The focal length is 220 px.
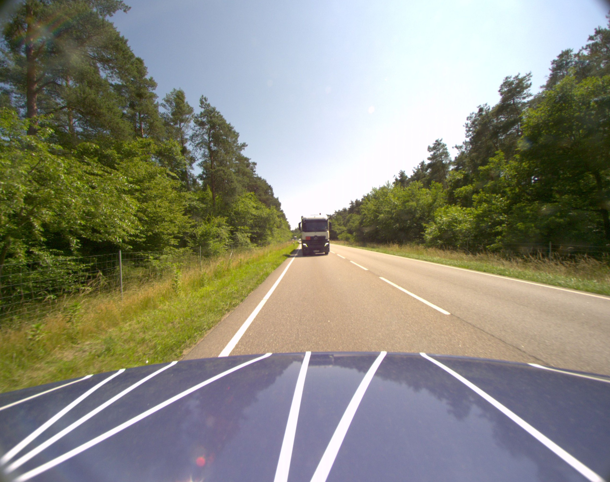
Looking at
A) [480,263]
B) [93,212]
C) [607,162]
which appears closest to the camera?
[93,212]

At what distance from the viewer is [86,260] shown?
34.7 feet

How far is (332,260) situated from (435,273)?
25.9 ft

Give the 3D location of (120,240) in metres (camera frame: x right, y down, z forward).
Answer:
(-6.15, -0.02, 7.54)

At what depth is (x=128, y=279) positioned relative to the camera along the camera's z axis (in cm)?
1059

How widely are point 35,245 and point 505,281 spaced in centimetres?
1295

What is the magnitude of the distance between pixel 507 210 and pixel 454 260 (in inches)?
224

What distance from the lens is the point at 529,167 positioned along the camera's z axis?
52.2ft

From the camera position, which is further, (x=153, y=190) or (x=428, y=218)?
(x=428, y=218)

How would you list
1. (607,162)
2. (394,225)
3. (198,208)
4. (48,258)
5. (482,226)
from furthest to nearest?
(394,225)
(198,208)
(482,226)
(607,162)
(48,258)

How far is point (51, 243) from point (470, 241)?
25.4 m

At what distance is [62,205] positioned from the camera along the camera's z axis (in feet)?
18.0

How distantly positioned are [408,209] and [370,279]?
25012mm

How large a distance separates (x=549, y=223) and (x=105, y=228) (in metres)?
19.6

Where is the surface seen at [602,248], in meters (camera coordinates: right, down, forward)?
(14.77, 0.40, 10.81)

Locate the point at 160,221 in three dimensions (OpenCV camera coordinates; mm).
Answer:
(-8216, -1124, 12842)

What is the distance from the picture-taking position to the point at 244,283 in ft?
27.1

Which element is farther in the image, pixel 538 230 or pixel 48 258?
pixel 538 230

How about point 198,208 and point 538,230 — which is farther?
point 198,208

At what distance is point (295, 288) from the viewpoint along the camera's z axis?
7617 mm

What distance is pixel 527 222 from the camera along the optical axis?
13038mm

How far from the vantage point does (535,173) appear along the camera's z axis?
52.8ft

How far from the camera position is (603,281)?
6816mm
